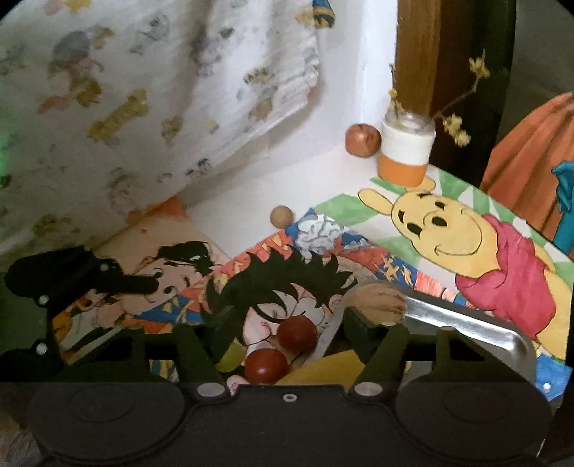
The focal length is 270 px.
Give the depth of the point at (241, 56) relative to the camera. I need it in cm. 25.5 centimetres.
Less than 60 centimetres from the camera: is that where the point at (415, 66) is? Answer yes or no. Yes.
How far does the point at (210, 370) lie from the point of view of this shot? I need it in cm. 6.3 centimetres.
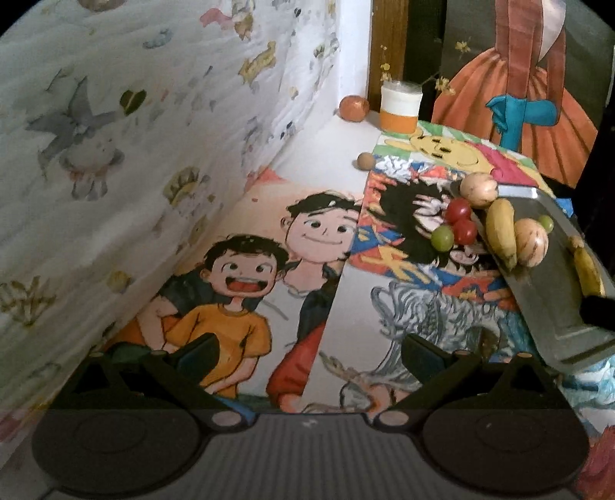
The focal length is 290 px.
Give the depth of the point at (231, 288) relative to the camera. I need it in cm. 23.0 centimetres.
Less than 20 centimetres from the camera: is that where the point at (83, 179) is? Answer yes or no. Yes.
How far does the point at (462, 327) lie from the point of view of this shot? I need it in cm. 20.4 centimetres.
